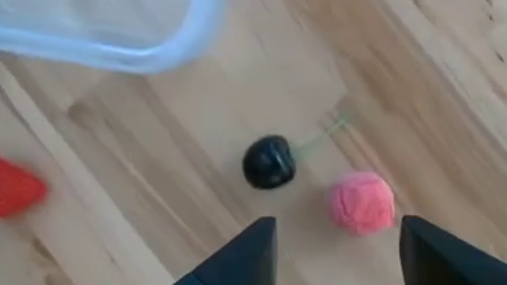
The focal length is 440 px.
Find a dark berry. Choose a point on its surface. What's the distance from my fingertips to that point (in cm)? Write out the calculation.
Where the fingertips would meet: pixel (341, 234), depth ≈ 10.9 cm
Dark berry: pixel (269, 164), depth ≈ 19.9 cm
Forward = object depth − fingertip depth = 19.9 − 10.9 = 9.0 cm
Right of the fingertips ≈ -2.4 cm
Down from the fingertips ≈ -1.6 cm
Distance = √(forward² + right² + down²) = √(9.0² + (-2.4)² + (-1.6)²) = 9.5 cm
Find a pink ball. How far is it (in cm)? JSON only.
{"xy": [362, 202], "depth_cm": 19.5}
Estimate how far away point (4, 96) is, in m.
0.234
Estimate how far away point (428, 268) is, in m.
0.088
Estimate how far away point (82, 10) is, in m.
0.230
